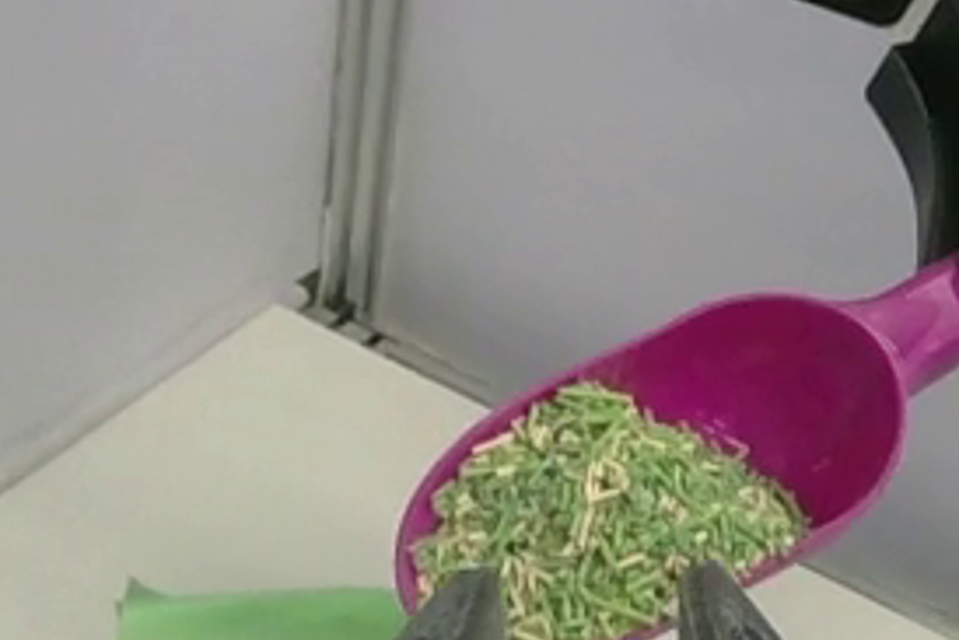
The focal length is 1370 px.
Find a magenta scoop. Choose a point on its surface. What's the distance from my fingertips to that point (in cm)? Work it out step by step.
Where the fingertips would meet: pixel (584, 593), depth ≈ 14.9 cm
Magenta scoop: pixel (799, 382), depth ≈ 30.3 cm
Forward = object depth - fingertip depth = 30.3 - 14.9 = 15.4 cm
Right of the fingertips ≈ 4.5 cm
Down from the fingertips ≈ -2.7 cm
Distance = √(forward² + right² + down²) = √(15.4² + 4.5² + (-2.7)²) = 16.3 cm
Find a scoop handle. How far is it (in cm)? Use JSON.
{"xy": [939, 316], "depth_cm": 31.3}
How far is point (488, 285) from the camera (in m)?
0.938
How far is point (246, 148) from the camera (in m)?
0.831
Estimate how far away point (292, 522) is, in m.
0.781
